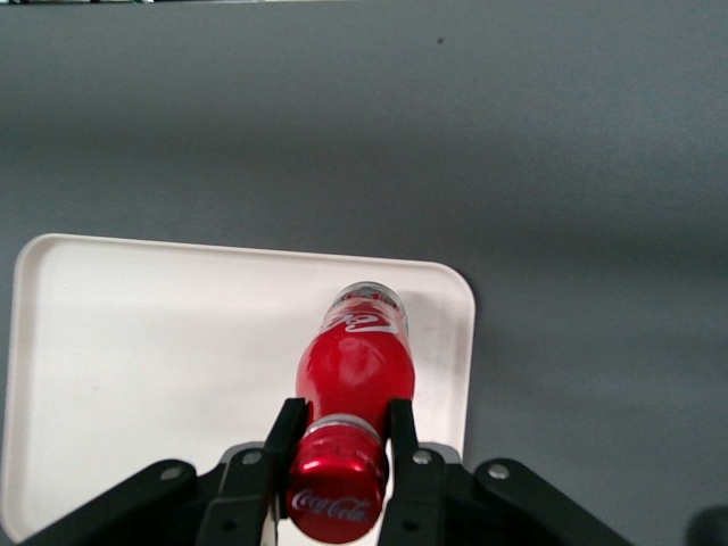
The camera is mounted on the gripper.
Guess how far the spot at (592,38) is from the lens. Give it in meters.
0.328 metres
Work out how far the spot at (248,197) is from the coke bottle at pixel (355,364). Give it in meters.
0.238 metres
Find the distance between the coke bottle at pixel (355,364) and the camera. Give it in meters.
0.158 metres
